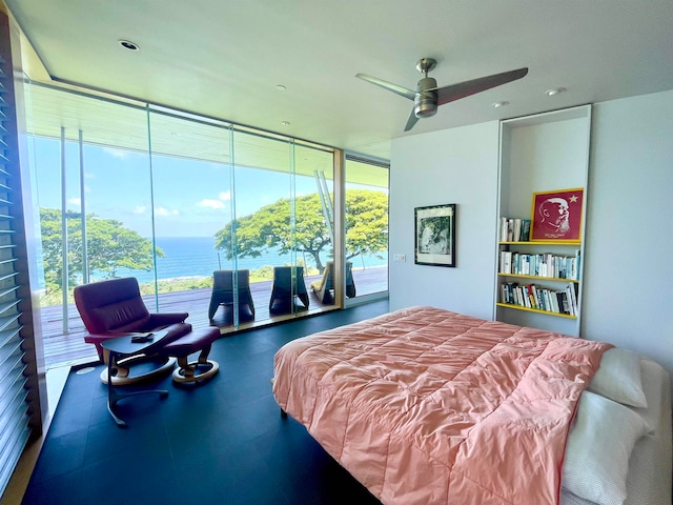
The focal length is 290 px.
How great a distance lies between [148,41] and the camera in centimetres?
220

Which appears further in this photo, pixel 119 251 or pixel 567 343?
pixel 119 251

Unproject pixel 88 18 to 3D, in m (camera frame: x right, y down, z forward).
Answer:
(-1.67, -1.58, 1.98)

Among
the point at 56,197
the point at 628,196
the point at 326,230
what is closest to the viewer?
the point at 628,196

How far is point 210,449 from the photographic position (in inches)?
79.0

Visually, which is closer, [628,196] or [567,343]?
[567,343]

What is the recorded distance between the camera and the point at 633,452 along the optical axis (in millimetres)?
1211

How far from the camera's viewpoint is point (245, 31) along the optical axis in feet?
6.75

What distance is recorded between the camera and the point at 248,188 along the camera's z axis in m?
4.51

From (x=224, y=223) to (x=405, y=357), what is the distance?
10.9ft

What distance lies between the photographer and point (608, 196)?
3041 mm

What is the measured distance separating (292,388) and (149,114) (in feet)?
11.8

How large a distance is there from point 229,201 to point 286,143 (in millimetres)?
1369

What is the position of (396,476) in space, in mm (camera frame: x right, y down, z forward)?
(266, 985, 1291)

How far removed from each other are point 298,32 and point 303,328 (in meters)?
3.68

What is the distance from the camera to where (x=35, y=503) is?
161cm

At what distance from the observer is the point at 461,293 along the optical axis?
13.1 feet

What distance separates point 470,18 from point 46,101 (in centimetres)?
416

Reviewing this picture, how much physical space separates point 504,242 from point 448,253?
0.70 meters

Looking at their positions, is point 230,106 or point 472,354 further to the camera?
point 230,106

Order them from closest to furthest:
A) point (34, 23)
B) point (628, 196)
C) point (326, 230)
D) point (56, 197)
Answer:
point (34, 23) < point (628, 196) < point (56, 197) < point (326, 230)

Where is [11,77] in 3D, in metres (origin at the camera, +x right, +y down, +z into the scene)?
(-2.14, -1.15, 1.93)

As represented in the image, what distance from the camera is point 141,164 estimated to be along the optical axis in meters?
3.59
